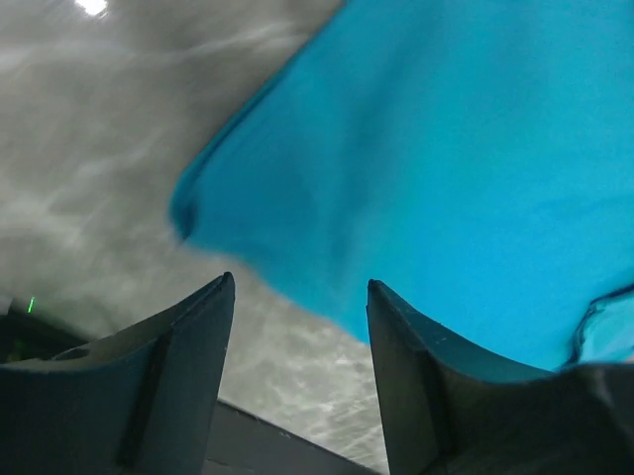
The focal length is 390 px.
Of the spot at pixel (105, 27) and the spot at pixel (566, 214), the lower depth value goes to the spot at pixel (105, 27).
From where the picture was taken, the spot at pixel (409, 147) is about 7.3 inches away.
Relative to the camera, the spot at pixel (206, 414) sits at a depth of 4.6 inches.
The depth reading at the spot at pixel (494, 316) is 12.7 inches.
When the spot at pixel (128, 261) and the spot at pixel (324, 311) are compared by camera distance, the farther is the spot at pixel (324, 311).
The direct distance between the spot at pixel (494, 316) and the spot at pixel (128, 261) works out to 11.1 inches.
